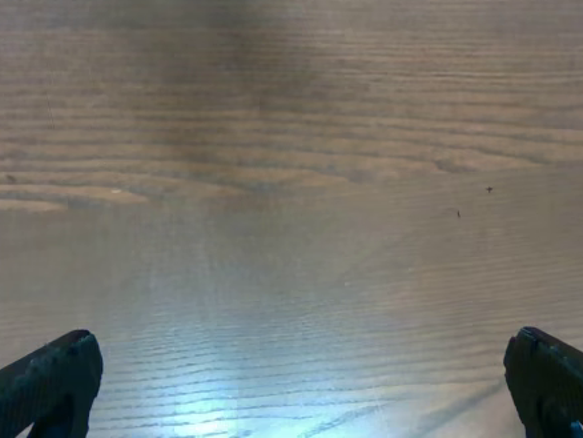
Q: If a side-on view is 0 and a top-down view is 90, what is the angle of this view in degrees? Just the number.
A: 81
